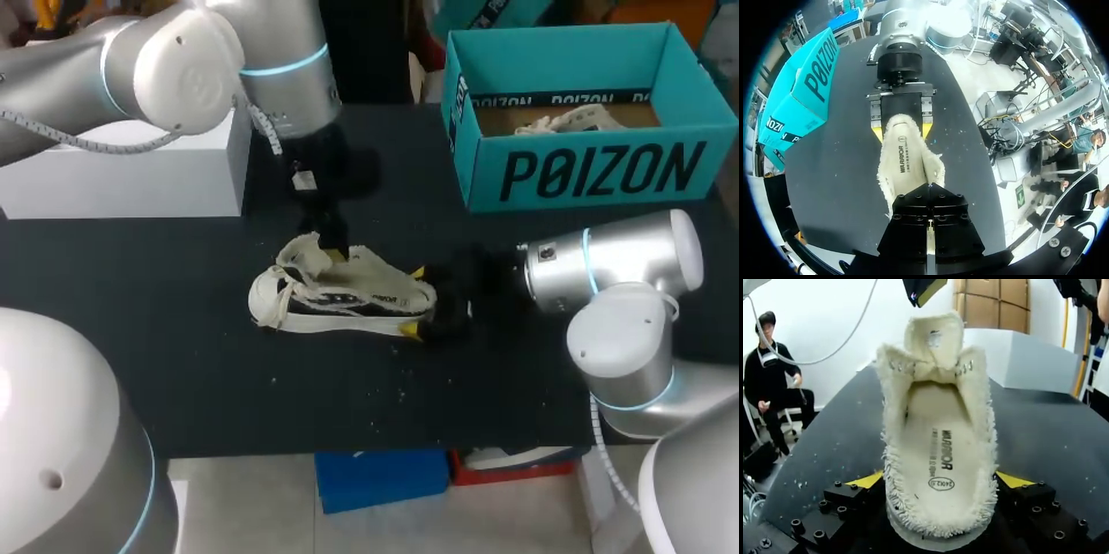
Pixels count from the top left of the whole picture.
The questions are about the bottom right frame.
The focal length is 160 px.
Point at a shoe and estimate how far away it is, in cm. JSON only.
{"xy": [983, 435], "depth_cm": 10.1}
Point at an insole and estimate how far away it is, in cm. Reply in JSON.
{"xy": [942, 444], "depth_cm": 13.7}
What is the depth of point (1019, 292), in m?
1.088
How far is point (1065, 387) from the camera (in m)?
0.397
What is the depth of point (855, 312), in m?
1.100
